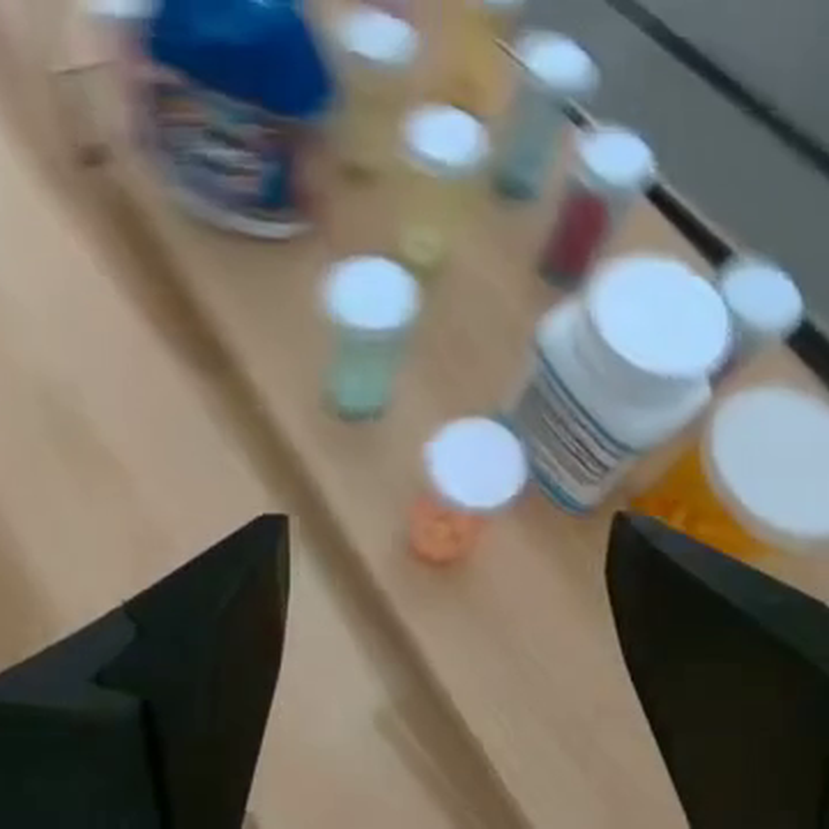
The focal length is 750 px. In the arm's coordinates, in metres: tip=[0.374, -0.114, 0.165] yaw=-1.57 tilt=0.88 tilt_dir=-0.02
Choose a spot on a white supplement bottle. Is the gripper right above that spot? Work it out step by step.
White supplement bottle: at (632, 337)
Spot straight below the gripper: (399, 725)
Offset right in the picture ≈ 0.054 m
Offset up in the picture ≈ 0.076 m
Picture right, in the arm's axes = (cos(yaw), sin(yaw)) = (cos(-1.57), sin(-1.57)) = (0.001, -1.000)
Picture up, in the arm's axes = (-sin(yaw), cos(yaw)) = (1.000, 0.001)
Move = offset right × picture right + offset up × picture up = 0.054 × (0.001, -1.000) + 0.076 × (1.000, 0.001) = (0.076, -0.054) m
Target = tip + move = (0.374, -0.114) + (0.076, -0.054) = (0.450, -0.168) m
Length of the move = √(0.076² + (-0.054)²) = 0.093 m
Lined up (within 0.02 m)? 0.093 ≥ 0.02, so no
